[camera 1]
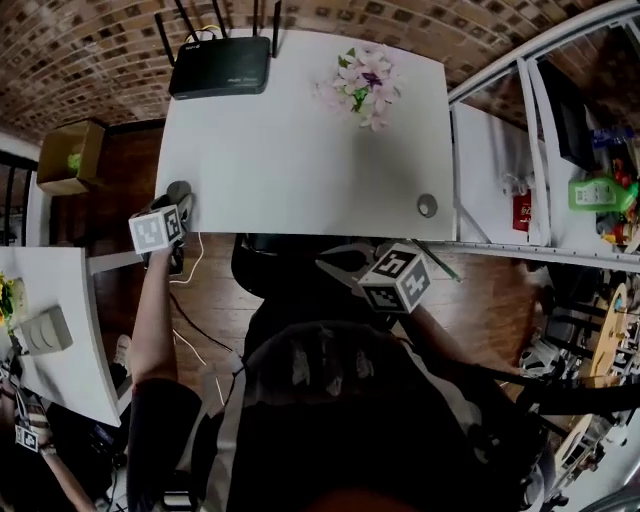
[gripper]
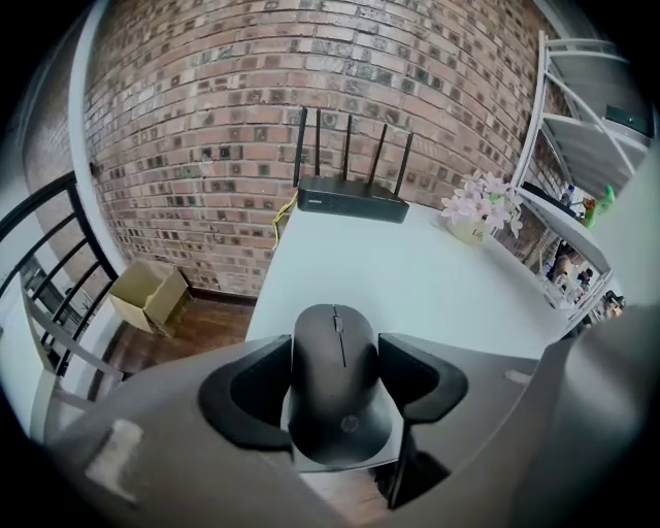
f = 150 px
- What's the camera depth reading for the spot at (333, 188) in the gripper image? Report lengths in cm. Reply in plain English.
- The depth is 32.3 centimeters.
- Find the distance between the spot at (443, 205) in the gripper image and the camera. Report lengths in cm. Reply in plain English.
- The camera is 57.9 centimeters from the spot at (443, 205) in the gripper image.
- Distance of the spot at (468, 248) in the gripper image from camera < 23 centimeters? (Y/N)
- N
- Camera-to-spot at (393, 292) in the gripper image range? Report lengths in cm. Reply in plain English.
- Roughly 17.8 centimeters.
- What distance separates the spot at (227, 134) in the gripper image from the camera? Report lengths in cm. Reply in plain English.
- Depth: 38.1 centimeters.
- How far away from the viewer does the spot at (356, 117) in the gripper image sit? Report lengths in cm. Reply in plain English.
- 38.6 centimeters.
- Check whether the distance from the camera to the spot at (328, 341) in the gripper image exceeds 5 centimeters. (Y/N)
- Y
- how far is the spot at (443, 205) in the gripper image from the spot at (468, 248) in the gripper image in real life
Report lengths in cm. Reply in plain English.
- approx 34.1 centimeters
